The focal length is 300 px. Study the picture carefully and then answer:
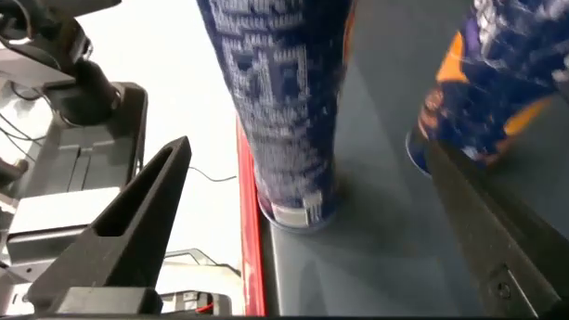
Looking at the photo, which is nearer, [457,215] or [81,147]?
[457,215]

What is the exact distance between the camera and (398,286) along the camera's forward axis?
21.2cm

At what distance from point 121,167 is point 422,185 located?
39.4cm

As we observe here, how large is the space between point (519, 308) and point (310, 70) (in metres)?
0.101

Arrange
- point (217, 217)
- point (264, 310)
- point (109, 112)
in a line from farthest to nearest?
point (217, 217) > point (109, 112) > point (264, 310)

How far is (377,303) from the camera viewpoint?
207 millimetres

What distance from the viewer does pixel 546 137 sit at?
26.3 centimetres

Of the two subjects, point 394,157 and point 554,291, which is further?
point 394,157

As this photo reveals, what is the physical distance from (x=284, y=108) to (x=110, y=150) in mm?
401

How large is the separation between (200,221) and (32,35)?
3.158 feet

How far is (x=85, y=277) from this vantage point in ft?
0.222

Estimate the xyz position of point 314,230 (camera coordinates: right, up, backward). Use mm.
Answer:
(23, -55, -235)

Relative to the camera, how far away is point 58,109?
1.459ft

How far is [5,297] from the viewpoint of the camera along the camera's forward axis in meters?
0.349

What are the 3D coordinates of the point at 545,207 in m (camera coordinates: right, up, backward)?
(0.200, -0.036, -0.232)

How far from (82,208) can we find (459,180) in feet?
1.463

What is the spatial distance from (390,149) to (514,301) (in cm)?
20.2

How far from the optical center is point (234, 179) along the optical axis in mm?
1303

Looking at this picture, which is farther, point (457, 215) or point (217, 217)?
point (217, 217)

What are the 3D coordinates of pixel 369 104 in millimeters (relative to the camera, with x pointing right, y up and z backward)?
(83, 54, -296)

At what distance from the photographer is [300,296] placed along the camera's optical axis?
0.212 m

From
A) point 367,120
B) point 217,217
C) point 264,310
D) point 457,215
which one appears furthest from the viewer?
point 217,217

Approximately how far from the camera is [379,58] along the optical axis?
32.9 cm
